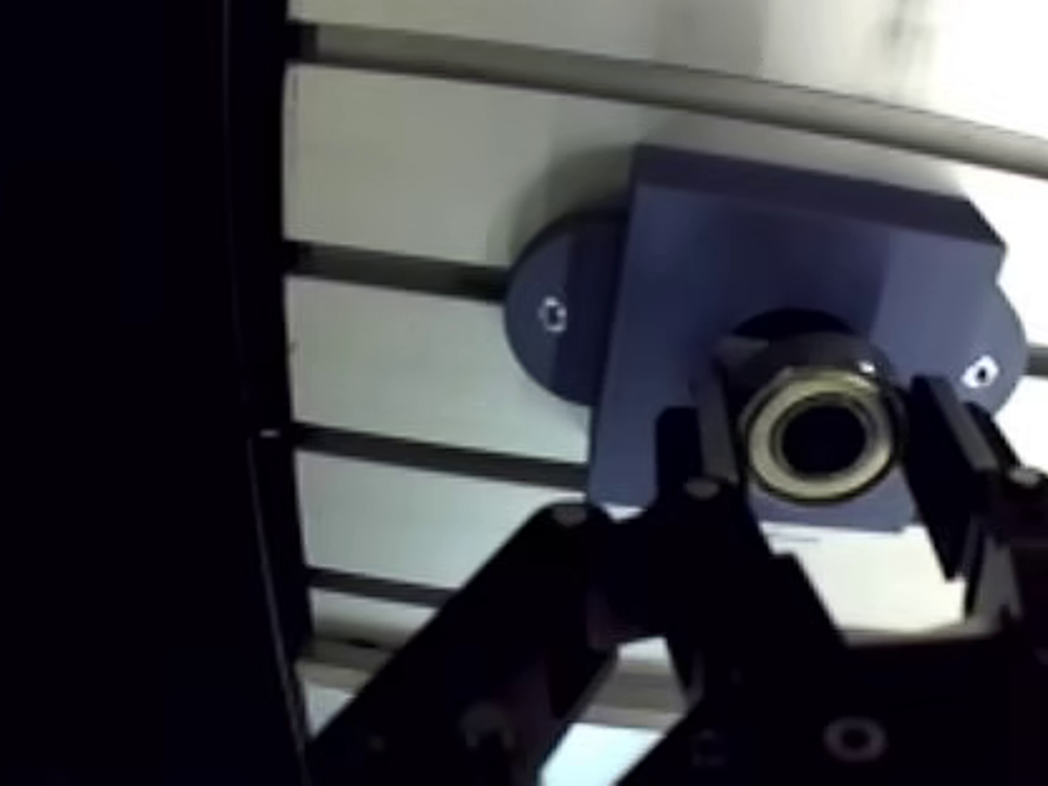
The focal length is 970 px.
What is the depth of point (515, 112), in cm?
19.4
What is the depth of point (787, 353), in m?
0.176
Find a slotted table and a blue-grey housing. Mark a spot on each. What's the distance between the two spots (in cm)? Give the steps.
Slotted table: pixel (673, 18), depth ≈ 18.4 cm
Blue-grey housing: pixel (724, 280), depth ≈ 18.6 cm
Difference in the image plane ≈ 5.3 cm
Depth difference = 18.6 - 18.4 = 0.2 cm
Straight-line distance = sqrt(difference in the image plane^2 + depth difference^2) = sqrt(5.3^2 + 0.2^2) = 5.3 cm
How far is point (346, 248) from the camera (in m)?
0.216
